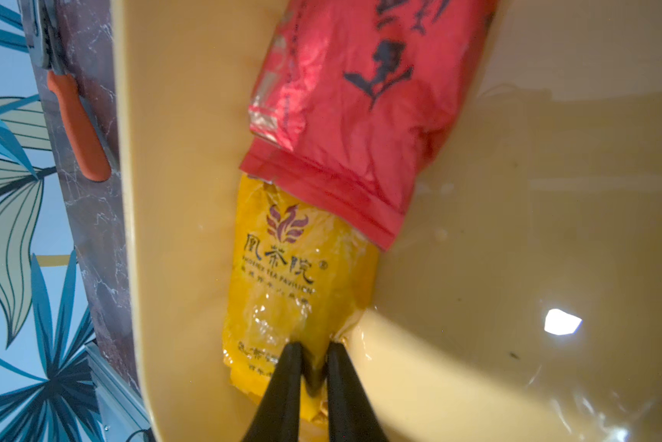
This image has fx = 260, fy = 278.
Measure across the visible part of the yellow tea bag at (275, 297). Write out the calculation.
Physical span ≈ 4.9 cm
Edges: (230, 281), (354, 325)
Span in the image = sqrt((354 - 230)^2 + (325 - 281)^2) = 132 px
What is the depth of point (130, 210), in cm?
8.0
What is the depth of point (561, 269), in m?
0.07
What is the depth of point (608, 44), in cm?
6.2
